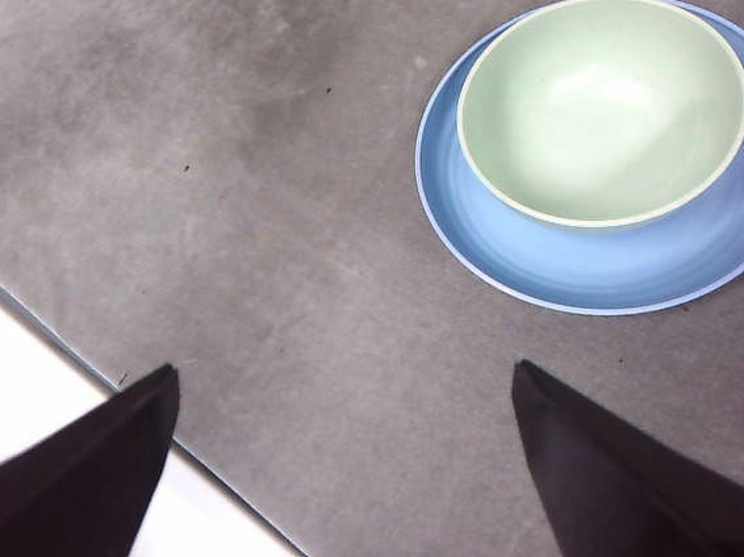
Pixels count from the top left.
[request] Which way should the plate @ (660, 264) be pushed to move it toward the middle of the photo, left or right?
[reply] Left
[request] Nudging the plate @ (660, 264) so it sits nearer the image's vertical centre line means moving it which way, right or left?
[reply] Left
